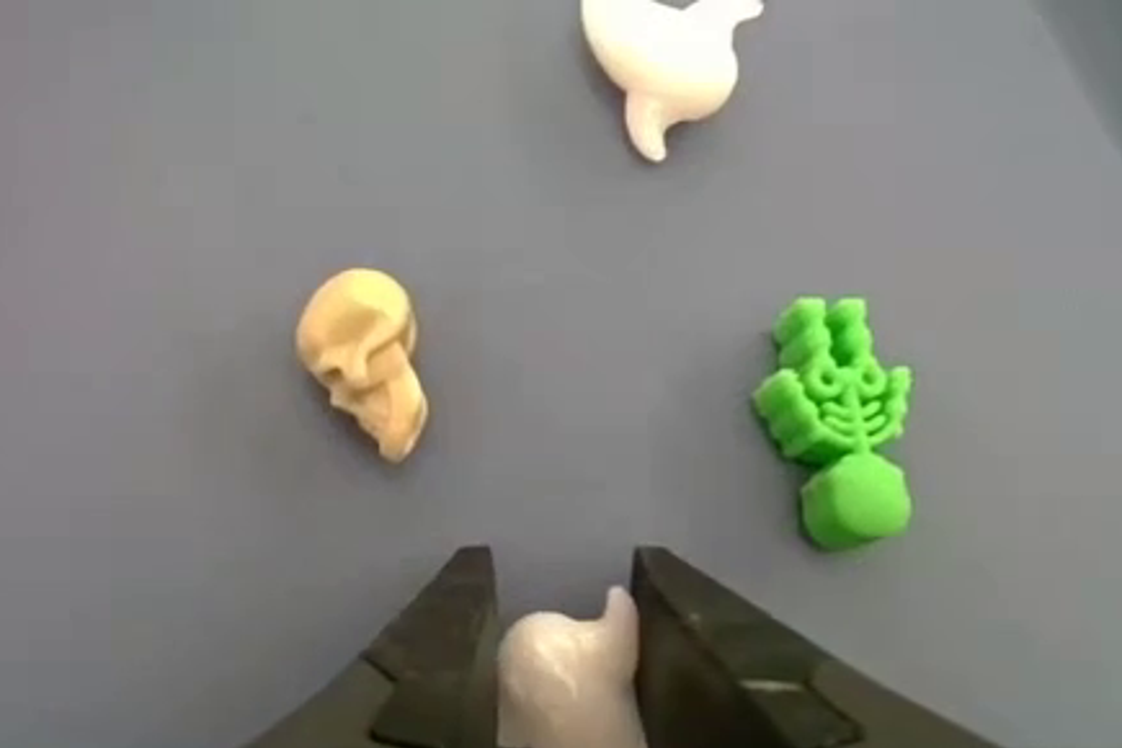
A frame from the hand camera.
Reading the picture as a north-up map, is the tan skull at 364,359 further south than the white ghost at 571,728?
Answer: no
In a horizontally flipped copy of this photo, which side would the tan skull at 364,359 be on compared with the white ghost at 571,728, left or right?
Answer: right
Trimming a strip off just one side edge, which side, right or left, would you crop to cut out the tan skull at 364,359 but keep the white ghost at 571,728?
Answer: left
